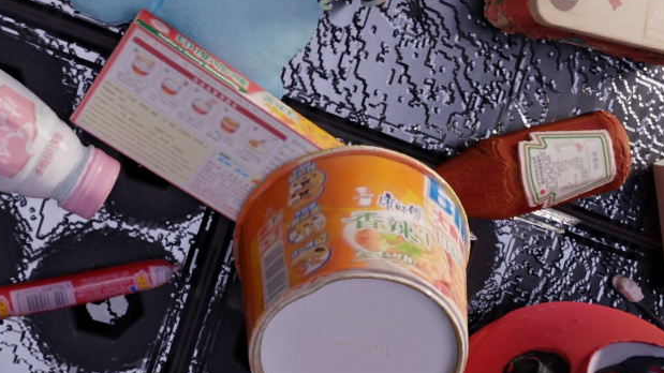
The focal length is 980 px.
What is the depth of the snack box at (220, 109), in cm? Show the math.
Opposite edges: (140, 10), (342, 145)
Physical size ≈ 14.6 cm
Apparent size = √((342 − 140)² + (145 − 10)²) = 243 px
Depth = focal length × physical size ÷ apparent size = 980 × 14.6 ÷ 243 = 58.9 cm
